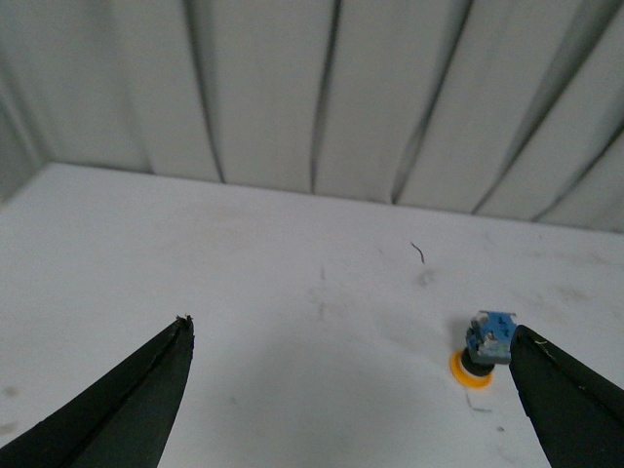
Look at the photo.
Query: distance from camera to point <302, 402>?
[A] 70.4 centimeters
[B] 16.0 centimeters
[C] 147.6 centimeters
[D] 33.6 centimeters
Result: D
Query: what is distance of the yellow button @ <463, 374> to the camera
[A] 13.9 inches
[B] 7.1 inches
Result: A
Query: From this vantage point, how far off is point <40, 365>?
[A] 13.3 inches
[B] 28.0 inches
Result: A
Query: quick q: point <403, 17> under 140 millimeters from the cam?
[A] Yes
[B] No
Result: B
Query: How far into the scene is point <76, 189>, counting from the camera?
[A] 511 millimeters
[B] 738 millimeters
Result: A
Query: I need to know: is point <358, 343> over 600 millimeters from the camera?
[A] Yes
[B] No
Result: B
